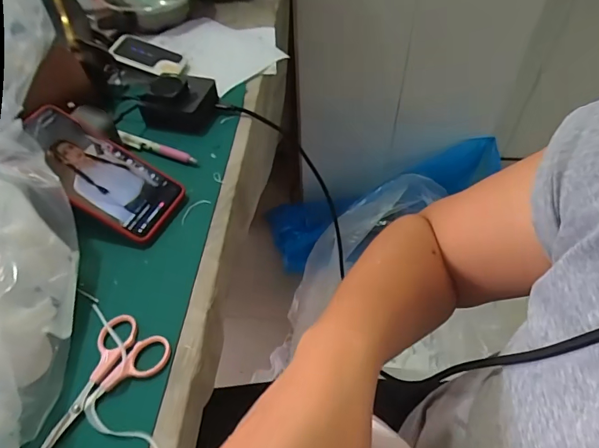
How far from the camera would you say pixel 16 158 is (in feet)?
1.24

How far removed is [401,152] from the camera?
54.91 inches

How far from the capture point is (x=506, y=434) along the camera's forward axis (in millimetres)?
225

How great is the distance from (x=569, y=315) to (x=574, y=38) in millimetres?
1419

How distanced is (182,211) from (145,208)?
37mm

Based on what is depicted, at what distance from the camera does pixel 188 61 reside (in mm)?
606

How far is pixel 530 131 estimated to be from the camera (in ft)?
4.86

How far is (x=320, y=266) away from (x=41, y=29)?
686 mm

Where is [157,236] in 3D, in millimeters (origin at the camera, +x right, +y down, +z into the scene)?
(-141, 13, 417)

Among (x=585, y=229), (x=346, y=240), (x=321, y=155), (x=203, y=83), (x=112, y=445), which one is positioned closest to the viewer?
(x=585, y=229)

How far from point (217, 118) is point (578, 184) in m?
0.41

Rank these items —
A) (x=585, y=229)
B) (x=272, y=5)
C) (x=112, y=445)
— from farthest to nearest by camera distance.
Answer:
(x=272, y=5) → (x=112, y=445) → (x=585, y=229)

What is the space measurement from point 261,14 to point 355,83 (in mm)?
440

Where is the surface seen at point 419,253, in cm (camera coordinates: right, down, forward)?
(9.5, 2.3, 33.2)

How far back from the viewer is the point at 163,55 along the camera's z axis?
589mm

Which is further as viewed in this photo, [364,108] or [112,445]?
[364,108]

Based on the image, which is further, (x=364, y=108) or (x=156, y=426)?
(x=364, y=108)

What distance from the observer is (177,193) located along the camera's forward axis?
0.44m

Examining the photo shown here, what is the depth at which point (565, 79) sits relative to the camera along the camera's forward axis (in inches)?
54.91

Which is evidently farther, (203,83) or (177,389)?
(203,83)

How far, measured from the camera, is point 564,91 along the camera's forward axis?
4.705 ft

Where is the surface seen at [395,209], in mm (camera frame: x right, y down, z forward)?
(208, -32, 909)

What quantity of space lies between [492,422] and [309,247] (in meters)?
0.85
